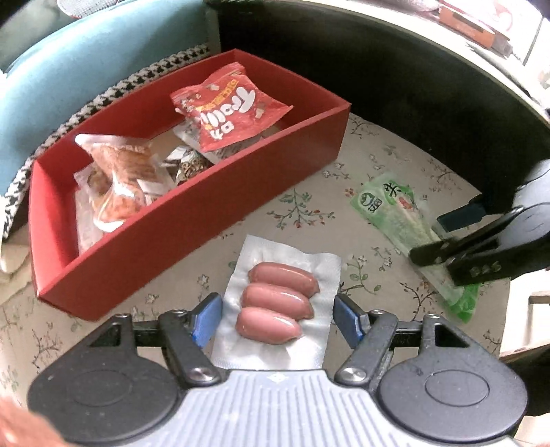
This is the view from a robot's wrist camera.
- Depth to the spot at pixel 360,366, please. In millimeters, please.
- 64 millimetres
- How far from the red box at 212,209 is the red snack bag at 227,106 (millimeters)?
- 92 millimetres
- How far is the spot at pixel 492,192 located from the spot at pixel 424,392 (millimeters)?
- 197 millimetres
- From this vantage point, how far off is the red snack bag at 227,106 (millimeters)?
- 195 millimetres
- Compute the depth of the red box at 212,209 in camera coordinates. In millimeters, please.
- 180 millimetres
